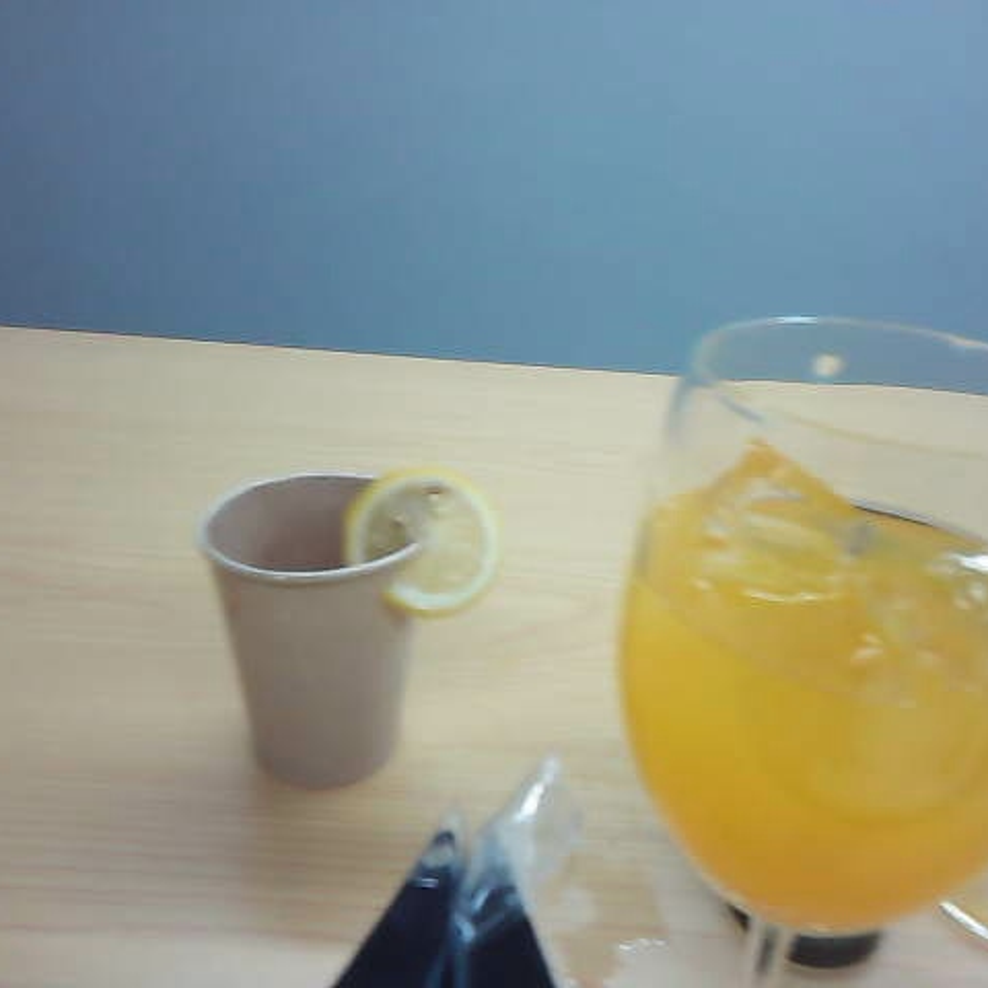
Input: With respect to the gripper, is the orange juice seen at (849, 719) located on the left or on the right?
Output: right
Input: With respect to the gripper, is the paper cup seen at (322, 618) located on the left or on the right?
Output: left
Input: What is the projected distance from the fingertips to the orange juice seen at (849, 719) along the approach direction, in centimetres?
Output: 4 centimetres
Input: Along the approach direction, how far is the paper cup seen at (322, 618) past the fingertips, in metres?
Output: 0.17 metres
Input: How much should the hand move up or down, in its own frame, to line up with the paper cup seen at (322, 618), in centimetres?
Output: 9 centimetres down
